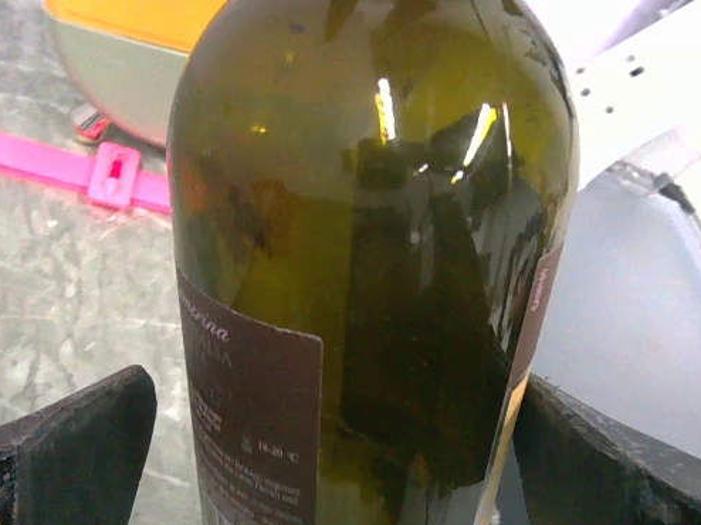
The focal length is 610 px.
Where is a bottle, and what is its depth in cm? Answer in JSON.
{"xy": [375, 129], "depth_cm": 8.3}
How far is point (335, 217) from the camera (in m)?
0.086
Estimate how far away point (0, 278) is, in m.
0.325
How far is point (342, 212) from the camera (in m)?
0.085
